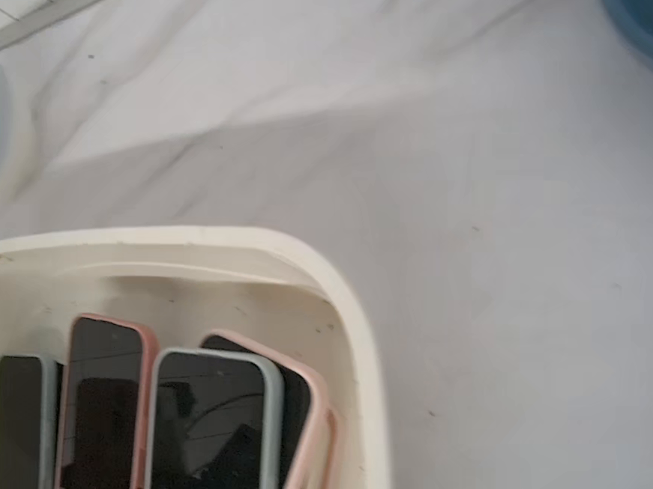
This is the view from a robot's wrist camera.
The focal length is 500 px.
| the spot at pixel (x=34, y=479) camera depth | 31.9 centimetres |
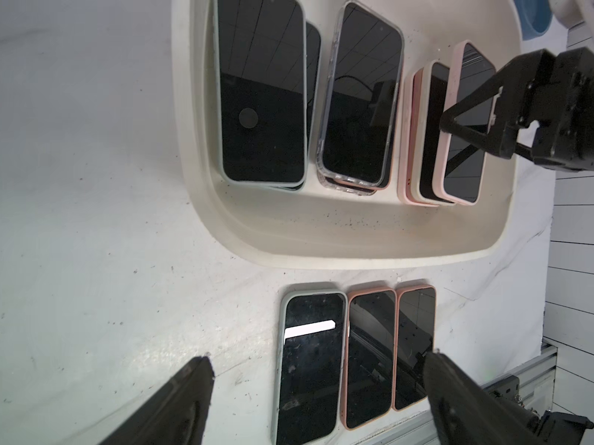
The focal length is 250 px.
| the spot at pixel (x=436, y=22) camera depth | 29.0 centimetres |
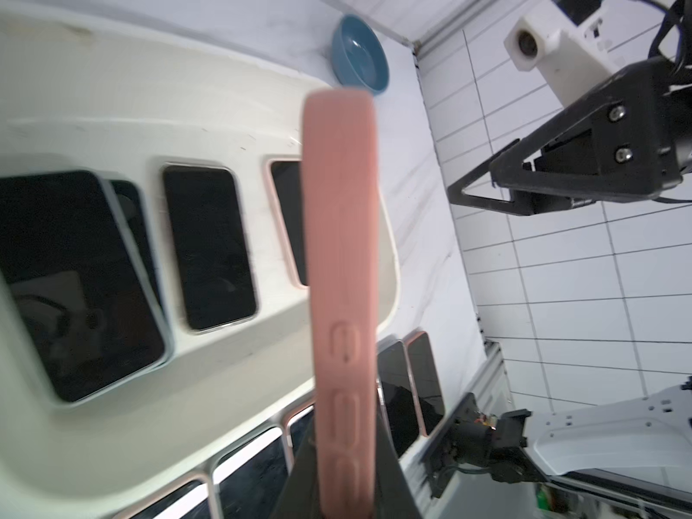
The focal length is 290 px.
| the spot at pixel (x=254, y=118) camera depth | 32.8 centimetres |
